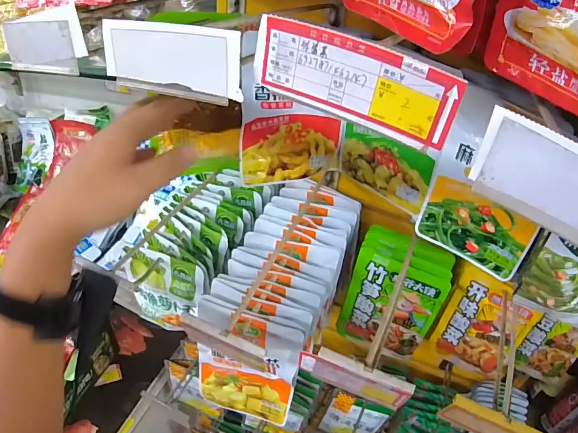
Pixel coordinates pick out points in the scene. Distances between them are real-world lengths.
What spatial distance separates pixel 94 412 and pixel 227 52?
684 mm

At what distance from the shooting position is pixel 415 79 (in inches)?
6.68

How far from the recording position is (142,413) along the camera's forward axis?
635mm

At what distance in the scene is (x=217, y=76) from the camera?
208 mm

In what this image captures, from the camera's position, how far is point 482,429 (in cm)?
28.7

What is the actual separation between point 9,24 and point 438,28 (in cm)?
28.4

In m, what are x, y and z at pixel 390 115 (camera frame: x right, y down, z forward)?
(0.047, -0.047, 0.187)

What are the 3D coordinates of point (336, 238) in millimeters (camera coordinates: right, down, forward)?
(57, 26, 502)

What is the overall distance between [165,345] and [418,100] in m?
0.727

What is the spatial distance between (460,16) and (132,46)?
0.179 m

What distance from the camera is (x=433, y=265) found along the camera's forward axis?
1.574ft

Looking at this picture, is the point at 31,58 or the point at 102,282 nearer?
the point at 31,58

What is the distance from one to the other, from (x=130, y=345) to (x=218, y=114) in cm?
49.9

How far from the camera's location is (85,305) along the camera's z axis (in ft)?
1.008

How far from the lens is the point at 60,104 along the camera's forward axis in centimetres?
108.8

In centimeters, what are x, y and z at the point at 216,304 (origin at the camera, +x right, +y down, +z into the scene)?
(-7.3, 8.9, 41.2)

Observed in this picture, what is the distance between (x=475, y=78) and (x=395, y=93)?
0.227m

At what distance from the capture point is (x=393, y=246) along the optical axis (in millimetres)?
498

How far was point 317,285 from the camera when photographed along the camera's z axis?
17.64 inches
